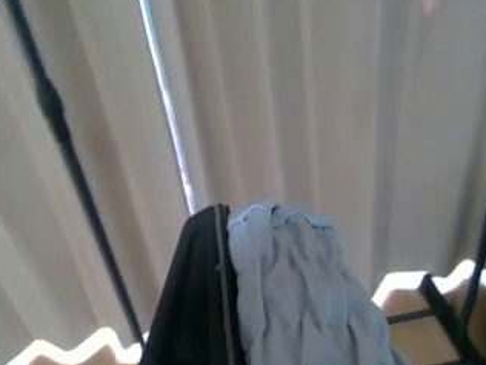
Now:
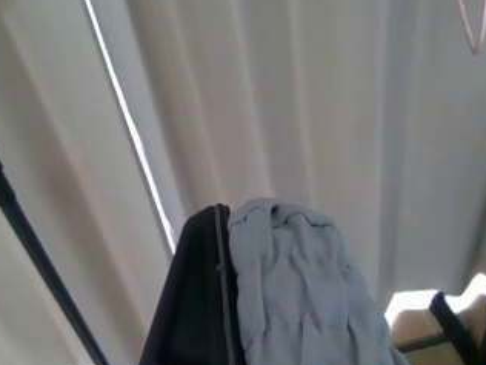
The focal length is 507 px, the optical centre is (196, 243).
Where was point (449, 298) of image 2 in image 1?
[436, 279]
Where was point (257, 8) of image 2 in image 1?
[273, 0]
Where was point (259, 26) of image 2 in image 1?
[274, 16]
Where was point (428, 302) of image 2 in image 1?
[417, 283]
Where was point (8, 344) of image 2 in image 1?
[39, 293]
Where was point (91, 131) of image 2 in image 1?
[130, 98]
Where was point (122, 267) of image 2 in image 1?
[145, 226]
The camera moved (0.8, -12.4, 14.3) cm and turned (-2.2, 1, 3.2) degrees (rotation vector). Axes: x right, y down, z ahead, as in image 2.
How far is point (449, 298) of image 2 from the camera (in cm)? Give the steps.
Same point in image 1: (436, 279)
Lens distortion: small
With the camera's turn undone = (436, 279) rotated by (2.2, -1, -3.2) degrees = (426, 246)
Parallax in y = 246 − 298 = -52 px
Pixels from centre = 246 − 243 = 3 px
Depth = (focal length × move down − pixels from centre × move ahead) / parallax = (507 × (-12.4) − 3 × 14.3) / (-52) = (-6286.8 − 42.9) / (-52) = -6329.7 / (-52) = 121.7 cm
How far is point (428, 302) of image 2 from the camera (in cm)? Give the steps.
Same point in image 1: (417, 283)
Lens distortion: small
With the camera's turn undone = (417, 283) rotated by (2.2, -1, -3.2) degrees = (407, 251)
Parallax in y = 251 − 302 = -51 px
Pixels from centre = 251 − 243 = 8 px
Depth = (focal length × move down − pixels from centre × move ahead) / parallax = (507 × (-12.4) − 8 × 14.3) / (-51) = (-6286.8 − 114.4) / (-51) = -6401.2 / (-51) = 125.5 cm
